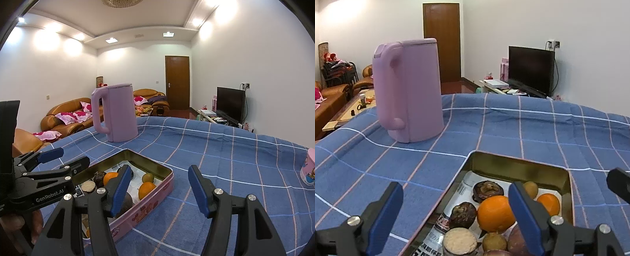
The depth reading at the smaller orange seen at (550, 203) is 19.3cm.
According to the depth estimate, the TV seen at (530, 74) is 179.3cm from the camera.
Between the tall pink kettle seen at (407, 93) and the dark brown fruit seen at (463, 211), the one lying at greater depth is the tall pink kettle.
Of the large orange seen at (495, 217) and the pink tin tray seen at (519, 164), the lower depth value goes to the large orange.
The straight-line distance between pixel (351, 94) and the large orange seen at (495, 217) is 365.6cm.
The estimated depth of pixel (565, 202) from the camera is 19.6cm.
